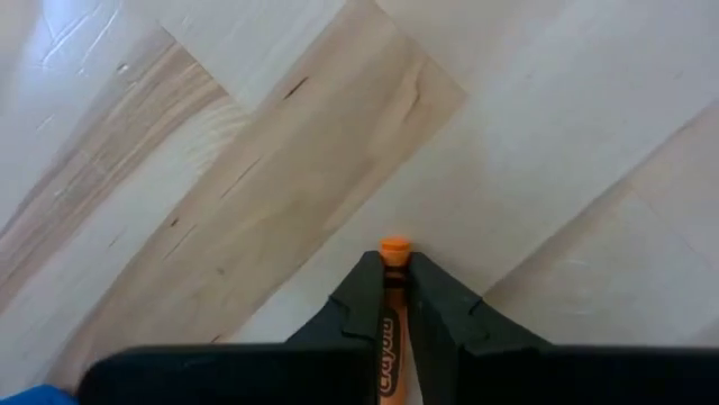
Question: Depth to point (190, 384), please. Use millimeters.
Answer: 35 mm

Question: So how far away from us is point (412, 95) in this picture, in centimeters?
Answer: 9.8 cm

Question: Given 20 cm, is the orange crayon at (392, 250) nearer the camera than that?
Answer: yes

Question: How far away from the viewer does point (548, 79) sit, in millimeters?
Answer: 91 mm

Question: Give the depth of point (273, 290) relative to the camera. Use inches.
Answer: 4.5 in

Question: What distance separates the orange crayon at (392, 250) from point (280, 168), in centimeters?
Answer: 4.1 cm

